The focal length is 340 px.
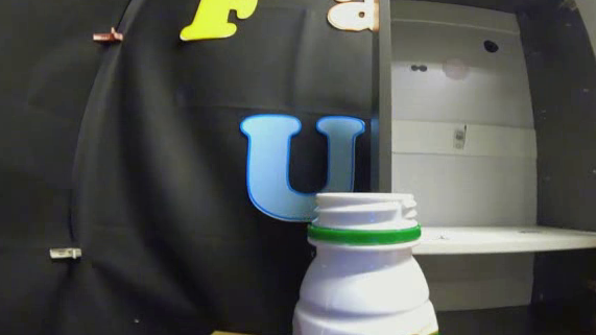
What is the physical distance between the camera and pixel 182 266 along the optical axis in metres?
0.826

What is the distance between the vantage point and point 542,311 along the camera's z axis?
1.549ft

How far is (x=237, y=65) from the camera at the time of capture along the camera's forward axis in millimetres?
910

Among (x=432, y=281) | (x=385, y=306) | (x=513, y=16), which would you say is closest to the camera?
(x=385, y=306)

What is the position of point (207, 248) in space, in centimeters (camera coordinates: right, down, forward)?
(-24.3, 23.3, 82.8)

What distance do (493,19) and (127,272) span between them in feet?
4.132

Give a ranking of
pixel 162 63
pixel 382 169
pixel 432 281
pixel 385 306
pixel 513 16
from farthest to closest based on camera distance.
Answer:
pixel 162 63 → pixel 513 16 → pixel 432 281 → pixel 382 169 → pixel 385 306

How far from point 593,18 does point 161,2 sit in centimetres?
121.1

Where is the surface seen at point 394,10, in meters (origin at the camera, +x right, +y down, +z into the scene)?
(0.217, -0.451, 0.727)

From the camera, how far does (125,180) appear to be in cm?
87.3

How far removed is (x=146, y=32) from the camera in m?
0.945

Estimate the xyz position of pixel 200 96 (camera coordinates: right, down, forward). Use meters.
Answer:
(-0.278, -0.228, 0.899)

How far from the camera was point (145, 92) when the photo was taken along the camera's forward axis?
2.960 ft

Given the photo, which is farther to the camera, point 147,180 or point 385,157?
point 147,180

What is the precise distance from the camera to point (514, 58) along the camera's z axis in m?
0.664

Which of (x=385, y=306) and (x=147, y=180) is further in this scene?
(x=147, y=180)

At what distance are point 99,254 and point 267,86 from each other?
717 mm

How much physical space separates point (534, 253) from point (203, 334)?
872 mm

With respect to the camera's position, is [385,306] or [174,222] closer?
[385,306]

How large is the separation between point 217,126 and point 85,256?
57.5 centimetres

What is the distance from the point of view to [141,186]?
87.0 cm

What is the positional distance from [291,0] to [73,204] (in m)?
0.942

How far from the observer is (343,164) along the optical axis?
83.5 cm
